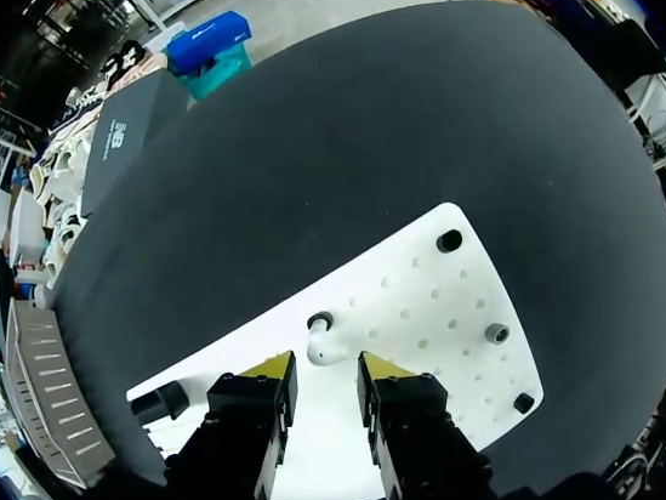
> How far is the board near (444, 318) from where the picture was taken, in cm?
12.7 cm.
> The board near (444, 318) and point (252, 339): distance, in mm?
109 mm.
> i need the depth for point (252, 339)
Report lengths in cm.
13.7 cm.
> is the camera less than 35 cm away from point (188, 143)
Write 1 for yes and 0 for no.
1
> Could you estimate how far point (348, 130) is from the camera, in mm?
154 mm.
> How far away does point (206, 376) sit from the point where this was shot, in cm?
13.7 cm.
